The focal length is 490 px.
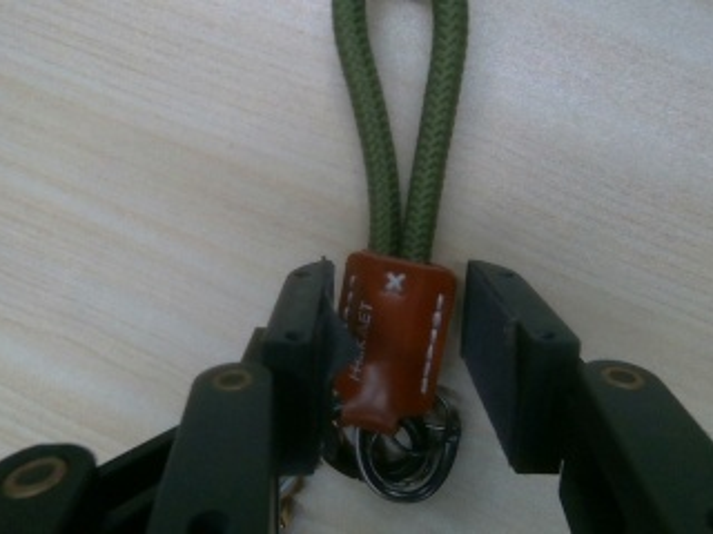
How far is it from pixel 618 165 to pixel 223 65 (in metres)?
0.10

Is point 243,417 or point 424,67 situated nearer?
point 243,417

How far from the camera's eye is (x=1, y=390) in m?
0.14

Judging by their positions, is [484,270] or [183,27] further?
[183,27]

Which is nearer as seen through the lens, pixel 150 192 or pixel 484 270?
pixel 484 270

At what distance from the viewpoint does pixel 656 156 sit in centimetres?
11.1

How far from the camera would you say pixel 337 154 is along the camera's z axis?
119 millimetres

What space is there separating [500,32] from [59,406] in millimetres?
156

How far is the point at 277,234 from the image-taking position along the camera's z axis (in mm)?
125

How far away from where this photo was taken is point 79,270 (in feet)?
0.44

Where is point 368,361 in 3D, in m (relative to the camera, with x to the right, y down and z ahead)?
(0.003, 0.021, 0.105)

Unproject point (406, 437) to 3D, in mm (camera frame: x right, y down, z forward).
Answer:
(12, 42, 120)

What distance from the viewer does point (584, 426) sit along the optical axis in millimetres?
65

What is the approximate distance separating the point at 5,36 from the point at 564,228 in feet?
0.49

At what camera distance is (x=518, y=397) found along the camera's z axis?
74 millimetres

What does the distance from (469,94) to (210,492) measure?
0.328ft

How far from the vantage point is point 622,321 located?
0.388 ft

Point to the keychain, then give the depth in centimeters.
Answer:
[391, 345], 10.5 centimeters
